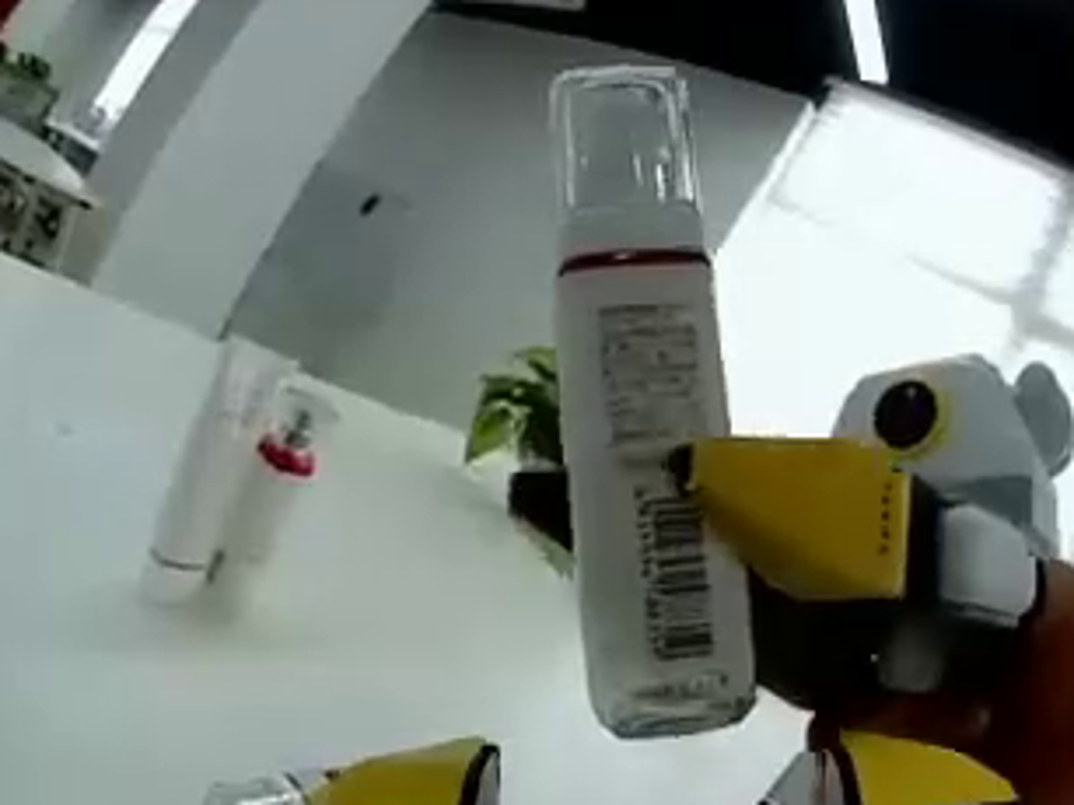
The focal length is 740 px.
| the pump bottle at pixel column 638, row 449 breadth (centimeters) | 2.7 |
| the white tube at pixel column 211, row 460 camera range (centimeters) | 39.0 |
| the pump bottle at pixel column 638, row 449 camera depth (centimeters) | 11.4 |
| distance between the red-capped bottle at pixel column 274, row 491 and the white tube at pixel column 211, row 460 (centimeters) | 5.7 |
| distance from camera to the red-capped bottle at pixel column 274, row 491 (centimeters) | 43.8 |
